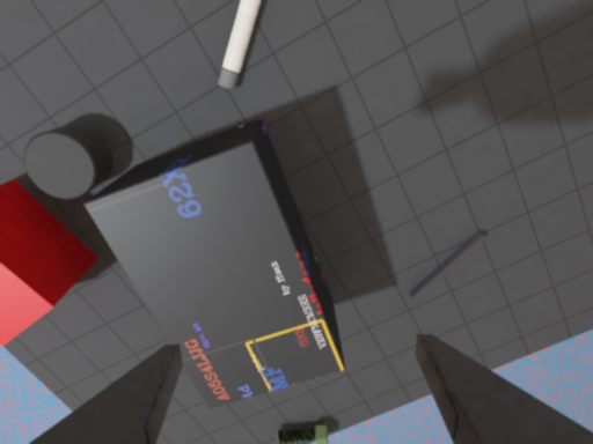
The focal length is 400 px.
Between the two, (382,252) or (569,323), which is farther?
(569,323)

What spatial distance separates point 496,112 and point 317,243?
0.149m

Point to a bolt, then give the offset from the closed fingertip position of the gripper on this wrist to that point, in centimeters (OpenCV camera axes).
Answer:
(305, 434), offset (0.7, 15.5, 24.4)

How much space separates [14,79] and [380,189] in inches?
9.70

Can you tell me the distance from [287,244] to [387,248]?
11.5 cm

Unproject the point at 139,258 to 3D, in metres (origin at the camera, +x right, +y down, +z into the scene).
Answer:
(-0.084, 0.019, 0.211)

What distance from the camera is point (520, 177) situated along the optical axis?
0.915 ft

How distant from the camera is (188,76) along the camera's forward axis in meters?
0.249

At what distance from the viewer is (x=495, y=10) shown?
0.238 m

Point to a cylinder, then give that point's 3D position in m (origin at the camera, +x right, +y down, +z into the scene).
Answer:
(68, 161), at (-0.138, -0.037, 0.240)

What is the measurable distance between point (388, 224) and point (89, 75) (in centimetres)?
22.2

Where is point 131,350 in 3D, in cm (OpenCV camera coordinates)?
(-13.8, 10.8, 33.1)

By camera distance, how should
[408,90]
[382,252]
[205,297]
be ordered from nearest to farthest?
[205,297], [408,90], [382,252]

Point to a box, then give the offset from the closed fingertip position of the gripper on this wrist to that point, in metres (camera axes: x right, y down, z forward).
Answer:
(224, 264), offset (-0.040, -0.013, 0.101)

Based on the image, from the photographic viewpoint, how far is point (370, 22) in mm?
239

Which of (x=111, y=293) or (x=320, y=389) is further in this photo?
(x=320, y=389)

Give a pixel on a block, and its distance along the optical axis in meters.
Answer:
(34, 260), 0.246 meters

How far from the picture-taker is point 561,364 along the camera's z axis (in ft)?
3.803

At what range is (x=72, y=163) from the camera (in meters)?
0.240

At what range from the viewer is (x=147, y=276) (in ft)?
0.708

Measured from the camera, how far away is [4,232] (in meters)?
0.240
